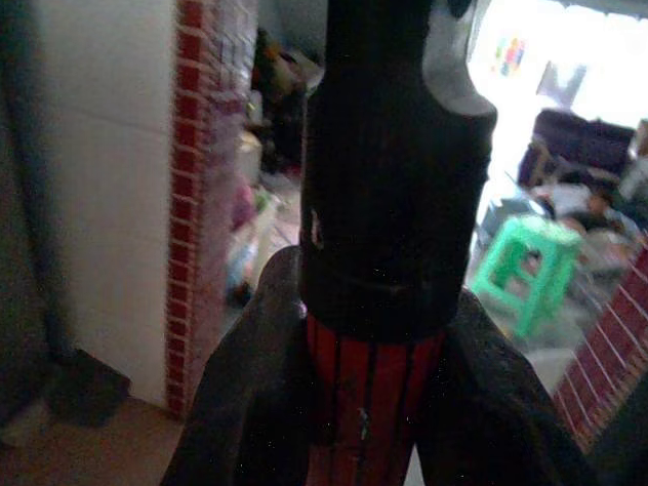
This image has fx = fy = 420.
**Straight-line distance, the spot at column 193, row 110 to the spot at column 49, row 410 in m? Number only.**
0.762

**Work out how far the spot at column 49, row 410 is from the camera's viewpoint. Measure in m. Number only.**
0.946

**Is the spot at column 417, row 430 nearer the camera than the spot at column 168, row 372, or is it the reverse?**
spot at column 417, row 430

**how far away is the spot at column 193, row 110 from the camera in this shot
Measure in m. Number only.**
0.679

